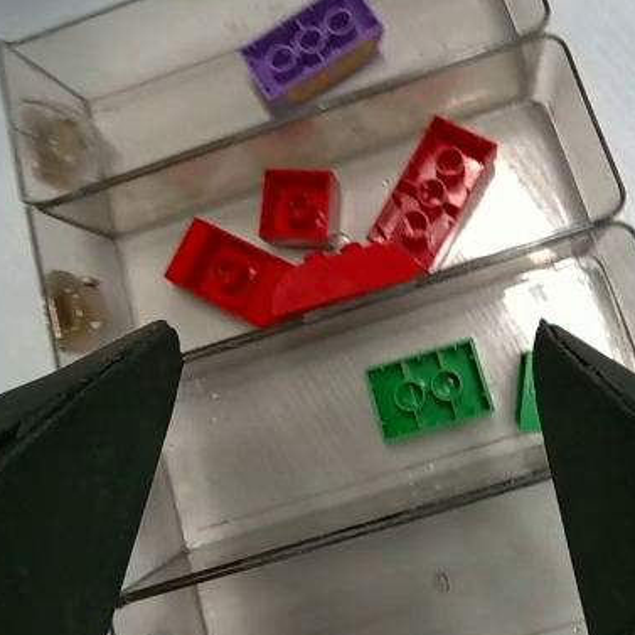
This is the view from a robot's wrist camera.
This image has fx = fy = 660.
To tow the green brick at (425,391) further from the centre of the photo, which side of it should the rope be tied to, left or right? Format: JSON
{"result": "right"}
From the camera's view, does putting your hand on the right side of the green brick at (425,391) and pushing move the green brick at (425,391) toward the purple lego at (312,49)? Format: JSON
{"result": "yes"}
